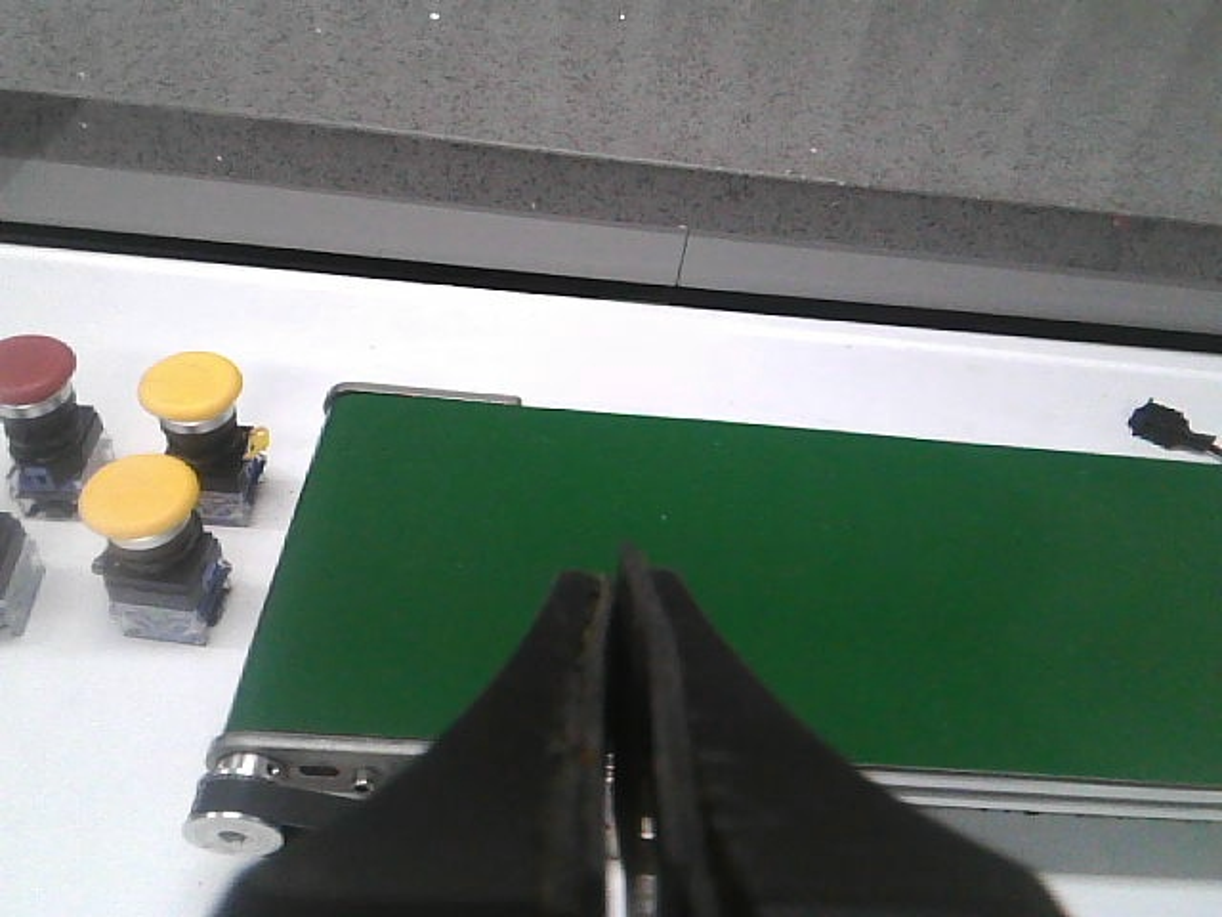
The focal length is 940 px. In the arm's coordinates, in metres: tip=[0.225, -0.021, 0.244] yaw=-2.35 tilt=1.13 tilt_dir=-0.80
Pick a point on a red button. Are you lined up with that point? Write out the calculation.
Red button: pixel (35, 362)
Spot straight below the gripper: below the image
Error right in the image ≈ -0.213 m
Error up in the image ≈ 0.216 m
Image right, in the arm's axes = (cos(yaw), sin(yaw)) = (cos(-2.35), sin(-2.35)) = (-0.703, -0.711)
Image up, in the arm's axes = (-sin(yaw), cos(yaw)) = (0.711, -0.703)
Move = error right · image right + error up · image up = -0.213 · (-0.703, -0.711) + 0.216 · (0.711, -0.703) = (0.303, 0.000) m
New position = tip + move = (0.225, -0.021) + (0.303, 0.000) = (0.528, -0.021) m
Distance to move = √(0.303² + 0.000²) = 0.303 m
Lined up (within 0.02 m)? 0.303 ≥ 0.02, so no
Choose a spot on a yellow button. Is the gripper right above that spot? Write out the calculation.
Yellow button: pixel (142, 495)
Spot straight below the gripper: below the image
Error right in the image ≈ -0.152 m
Error up in the image ≈ 0.154 m
Image right, in the arm's axes = (cos(yaw), sin(yaw)) = (cos(-2.35), sin(-2.35)) = (-0.703, -0.711)
Image up, in the arm's axes = (-sin(yaw), cos(yaw)) = (0.711, -0.703)
Move = error right · image right + error up · image up = -0.152 · (-0.703, -0.711) + 0.154 · (0.711, -0.703) = (0.216, 0.000) m
New position = tip + move = (0.225, -0.021) + (0.216, 0.000) = (0.441, -0.021) m
Distance to move = √(0.216² + 0.000²) = 0.216 m
Lined up (within 0.02 m)? 0.216 ≥ 0.02, so no
